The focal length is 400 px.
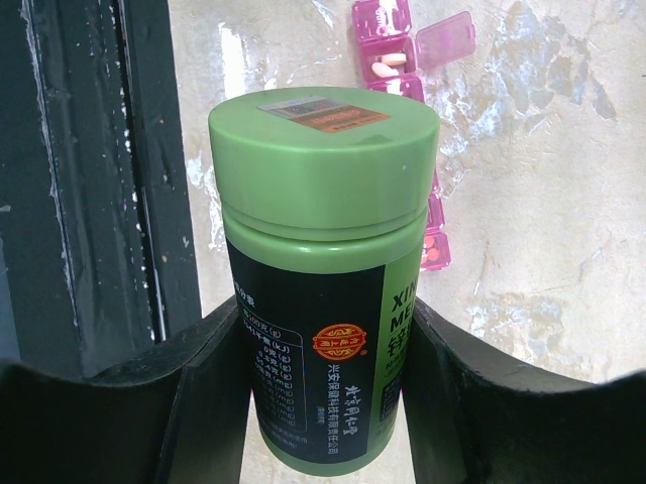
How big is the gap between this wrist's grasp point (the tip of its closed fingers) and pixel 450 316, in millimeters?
204

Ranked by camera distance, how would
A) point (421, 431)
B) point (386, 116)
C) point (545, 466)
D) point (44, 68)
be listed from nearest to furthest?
point (545, 466)
point (386, 116)
point (421, 431)
point (44, 68)

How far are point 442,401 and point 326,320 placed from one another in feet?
0.105

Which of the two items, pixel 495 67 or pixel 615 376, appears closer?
pixel 495 67

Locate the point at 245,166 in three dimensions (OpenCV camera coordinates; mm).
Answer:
(-15, -15, 71)

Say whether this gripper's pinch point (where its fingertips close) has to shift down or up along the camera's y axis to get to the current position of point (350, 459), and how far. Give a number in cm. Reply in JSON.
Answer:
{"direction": "down", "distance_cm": 4.6}

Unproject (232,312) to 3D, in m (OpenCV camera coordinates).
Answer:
(-0.028, 0.018, 0.114)

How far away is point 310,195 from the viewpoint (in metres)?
0.070

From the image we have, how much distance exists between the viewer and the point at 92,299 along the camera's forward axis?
32.1 centimetres

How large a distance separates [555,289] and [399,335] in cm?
27.4

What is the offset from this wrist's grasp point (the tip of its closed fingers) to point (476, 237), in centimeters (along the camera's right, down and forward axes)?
(11.8, -2.6, 16.7)

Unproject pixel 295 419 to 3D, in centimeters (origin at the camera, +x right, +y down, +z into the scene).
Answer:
(-1.0, 4.7, 10.9)

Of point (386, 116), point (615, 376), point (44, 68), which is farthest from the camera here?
point (615, 376)

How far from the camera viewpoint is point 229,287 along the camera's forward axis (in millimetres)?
325

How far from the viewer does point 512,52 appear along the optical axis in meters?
0.300

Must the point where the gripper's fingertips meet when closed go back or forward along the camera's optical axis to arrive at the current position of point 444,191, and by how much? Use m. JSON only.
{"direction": "forward", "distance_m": 0.163}

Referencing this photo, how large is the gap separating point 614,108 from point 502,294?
168 mm

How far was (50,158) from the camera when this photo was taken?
30.7 centimetres

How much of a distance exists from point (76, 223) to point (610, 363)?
451 mm

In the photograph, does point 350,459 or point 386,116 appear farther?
point 350,459

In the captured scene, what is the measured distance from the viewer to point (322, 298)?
84 millimetres

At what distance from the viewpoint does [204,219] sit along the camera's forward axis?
1.045 feet

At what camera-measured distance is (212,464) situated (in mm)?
86

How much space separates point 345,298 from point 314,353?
18mm

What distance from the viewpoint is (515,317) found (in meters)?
0.323

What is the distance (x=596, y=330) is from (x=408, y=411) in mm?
277
